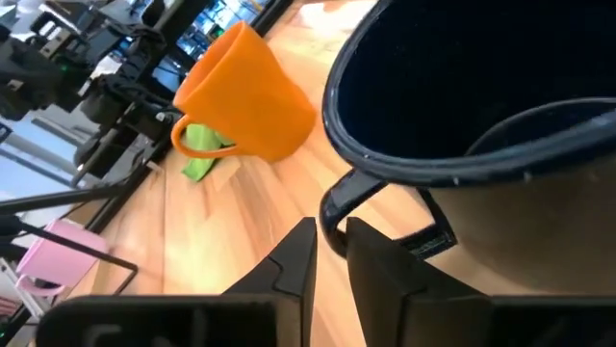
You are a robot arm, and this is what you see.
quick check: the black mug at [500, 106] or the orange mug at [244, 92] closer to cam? The black mug.
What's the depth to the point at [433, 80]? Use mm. Approximately 133 millimetres.
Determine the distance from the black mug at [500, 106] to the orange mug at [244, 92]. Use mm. Approximately 167 millimetres.
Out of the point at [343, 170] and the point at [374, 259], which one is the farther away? The point at [343, 170].
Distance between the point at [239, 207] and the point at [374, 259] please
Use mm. Approximately 240 millimetres.
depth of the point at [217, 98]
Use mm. Approximately 230 millimetres.
